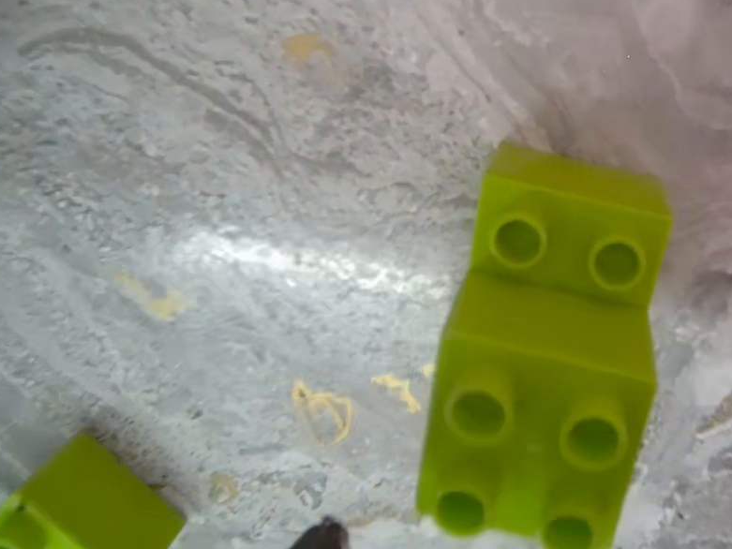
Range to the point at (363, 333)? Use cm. 14.3
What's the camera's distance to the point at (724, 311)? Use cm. 11.4
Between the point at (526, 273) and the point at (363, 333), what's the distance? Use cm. 4.9
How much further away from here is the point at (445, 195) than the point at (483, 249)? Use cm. 2.1
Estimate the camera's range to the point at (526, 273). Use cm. 10.2
